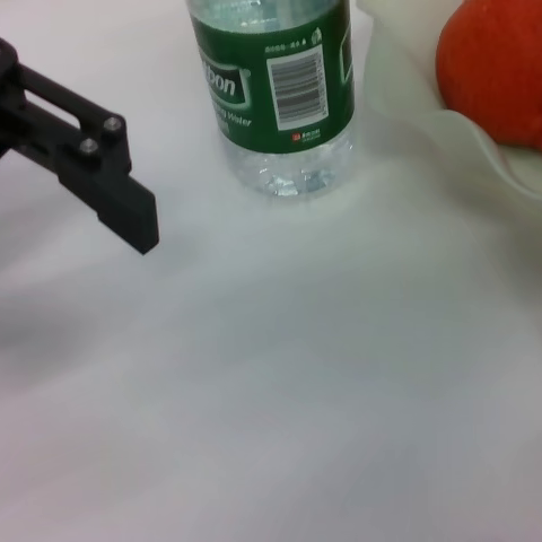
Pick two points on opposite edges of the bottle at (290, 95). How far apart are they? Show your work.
True size ≈ 5.6 cm
Endpoints: (213, 99), (354, 92)
Apparent size = sqrt((354 - 213)^2 + (99 - 92)^2) = 141 px
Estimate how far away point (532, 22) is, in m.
0.268
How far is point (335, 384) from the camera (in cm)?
24.0
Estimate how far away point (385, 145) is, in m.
0.320
